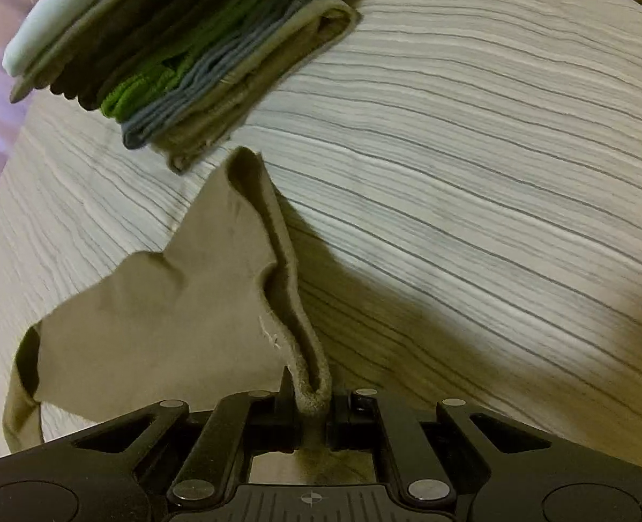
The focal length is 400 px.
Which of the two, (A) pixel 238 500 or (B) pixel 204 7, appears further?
(B) pixel 204 7

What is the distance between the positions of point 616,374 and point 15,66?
0.497 m

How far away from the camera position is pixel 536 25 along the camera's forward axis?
23.2 centimetres

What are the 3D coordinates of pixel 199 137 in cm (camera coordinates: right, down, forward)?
(-12.4, -12.8, 39.0)

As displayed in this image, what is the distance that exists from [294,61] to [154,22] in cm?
13.5

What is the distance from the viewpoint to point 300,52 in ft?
1.110

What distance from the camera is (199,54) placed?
32.4 cm

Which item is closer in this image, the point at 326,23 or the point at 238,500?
the point at 238,500

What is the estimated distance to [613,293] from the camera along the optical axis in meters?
0.171

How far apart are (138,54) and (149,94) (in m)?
0.042

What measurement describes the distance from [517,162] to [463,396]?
0.141 meters

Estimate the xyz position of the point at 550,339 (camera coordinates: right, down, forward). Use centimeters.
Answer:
(12.1, 4.0, 18.5)

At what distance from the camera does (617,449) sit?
5.79 inches

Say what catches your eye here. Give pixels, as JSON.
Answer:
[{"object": "garment", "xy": [162, 315]}]

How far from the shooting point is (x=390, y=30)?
0.303 m

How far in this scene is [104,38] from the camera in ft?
0.914

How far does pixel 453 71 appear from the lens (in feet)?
0.852

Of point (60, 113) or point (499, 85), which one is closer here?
point (499, 85)
